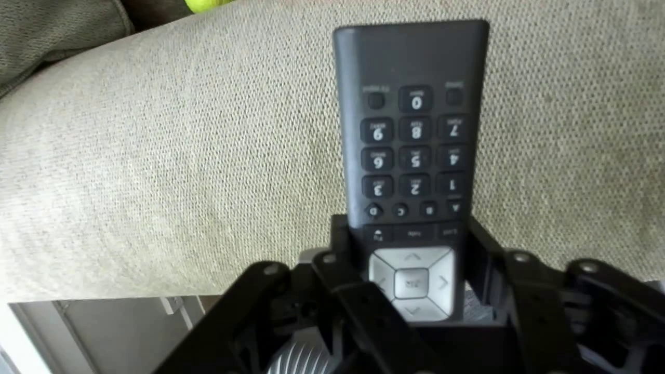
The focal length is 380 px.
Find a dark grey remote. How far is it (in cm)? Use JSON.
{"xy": [412, 64], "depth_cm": 12.1}
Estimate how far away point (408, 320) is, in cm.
15.4
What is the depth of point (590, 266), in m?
0.12
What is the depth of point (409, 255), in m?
0.14
